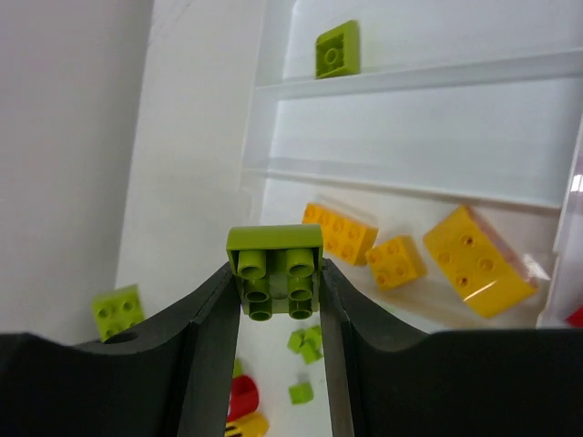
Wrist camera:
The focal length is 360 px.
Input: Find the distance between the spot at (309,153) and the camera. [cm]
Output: 33.8 cm
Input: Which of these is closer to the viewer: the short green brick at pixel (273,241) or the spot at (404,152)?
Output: The short green brick at pixel (273,241)
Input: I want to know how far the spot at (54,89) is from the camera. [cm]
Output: 57.0 cm
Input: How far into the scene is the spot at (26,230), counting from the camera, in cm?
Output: 58.5 cm
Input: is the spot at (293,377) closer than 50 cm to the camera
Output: Yes
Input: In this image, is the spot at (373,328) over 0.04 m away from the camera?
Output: Yes
